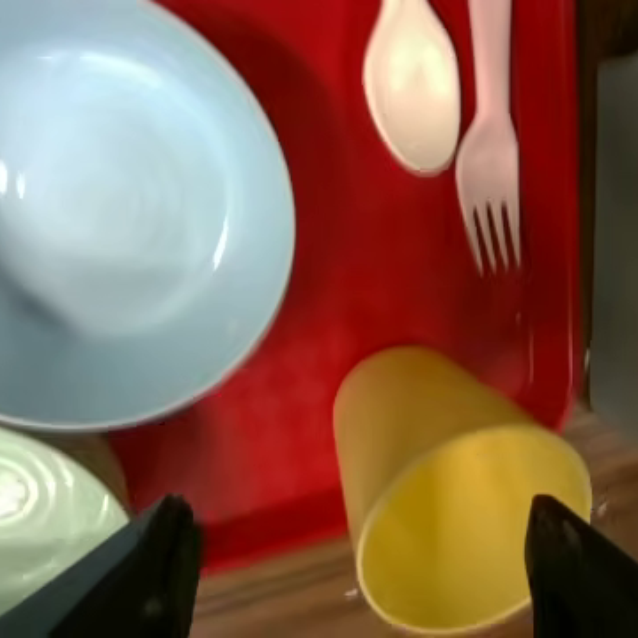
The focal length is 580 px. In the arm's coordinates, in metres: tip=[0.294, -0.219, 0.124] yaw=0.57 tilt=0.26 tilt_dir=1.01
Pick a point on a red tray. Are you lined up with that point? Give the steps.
Red tray: at (348, 266)
Where the gripper would land: (281, 294)
Error right in the picture ~ 0.025 m
Error up in the picture ~ 0.009 m
Picture right, in the arm's axes = (cos(yaw), sin(yaw)) = (cos(0.57), sin(0.57)) = (0.842, 0.540)
Picture up, in the arm's axes = (-sin(yaw), cos(yaw)) = (-0.540, 0.842)
Move = error right * picture right + error up * picture up = 0.025 * (0.842, 0.540) + 0.009 * (-0.540, 0.842) = (0.016, 0.021) m
Target = tip + move = (0.294, -0.219) + (0.016, 0.021) = (0.310, -0.198) m
Distance to move = sqrt(0.016**2 + 0.021**2) = 0.026 m
Lined up (within 0.02 m)? 0.026 >= 0.02, so no
